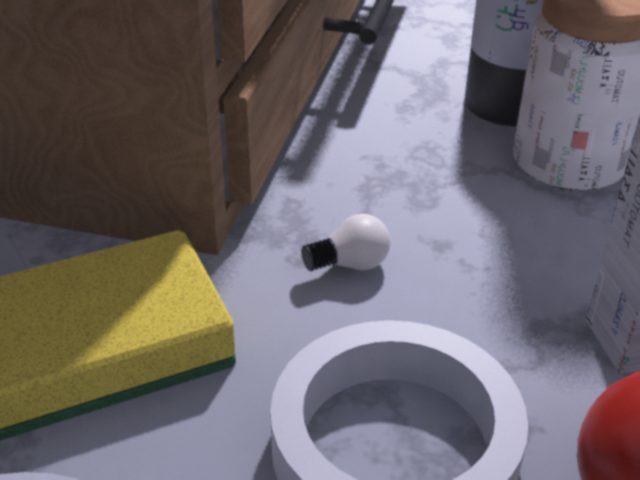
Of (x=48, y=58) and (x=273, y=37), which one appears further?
(x=273, y=37)

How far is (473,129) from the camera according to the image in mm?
575

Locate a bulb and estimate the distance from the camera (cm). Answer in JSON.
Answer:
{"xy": [350, 245], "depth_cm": 45.0}

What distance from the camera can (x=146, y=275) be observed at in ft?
1.381

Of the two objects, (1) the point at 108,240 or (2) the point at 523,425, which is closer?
(2) the point at 523,425

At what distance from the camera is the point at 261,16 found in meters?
0.443

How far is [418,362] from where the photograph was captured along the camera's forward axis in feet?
1.313

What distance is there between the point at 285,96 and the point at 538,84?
0.452ft

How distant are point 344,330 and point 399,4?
392 millimetres

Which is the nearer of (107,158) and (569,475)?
(569,475)

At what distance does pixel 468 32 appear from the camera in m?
0.681

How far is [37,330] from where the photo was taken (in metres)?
0.392

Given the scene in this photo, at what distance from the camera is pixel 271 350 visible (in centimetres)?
42.3

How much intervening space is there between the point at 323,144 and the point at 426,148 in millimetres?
62

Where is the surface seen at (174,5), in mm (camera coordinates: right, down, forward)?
(-62, -100, 393)

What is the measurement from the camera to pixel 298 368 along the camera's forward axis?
38.2 cm

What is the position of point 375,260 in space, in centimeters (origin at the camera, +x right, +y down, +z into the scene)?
(2.7, 1.0, 45.4)

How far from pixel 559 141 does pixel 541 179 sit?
1.11 inches
